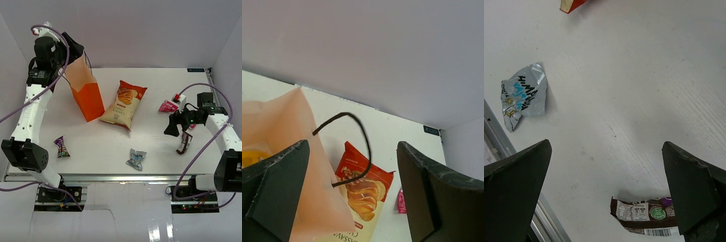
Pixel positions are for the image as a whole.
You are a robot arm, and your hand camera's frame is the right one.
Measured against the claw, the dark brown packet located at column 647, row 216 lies right.
